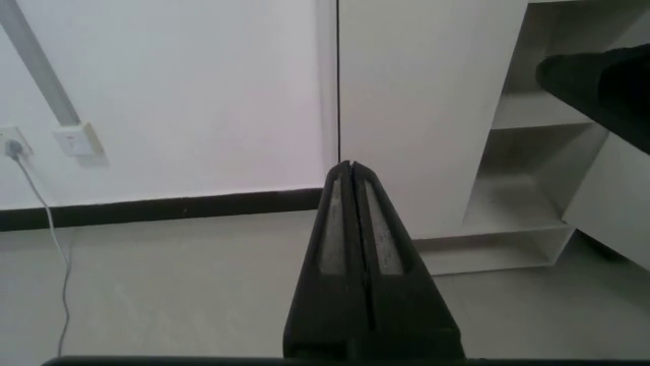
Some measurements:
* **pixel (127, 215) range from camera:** 73.6 cm
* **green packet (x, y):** not in the image
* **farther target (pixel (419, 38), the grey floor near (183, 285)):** the grey floor near (183, 285)
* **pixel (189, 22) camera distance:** 55.2 cm
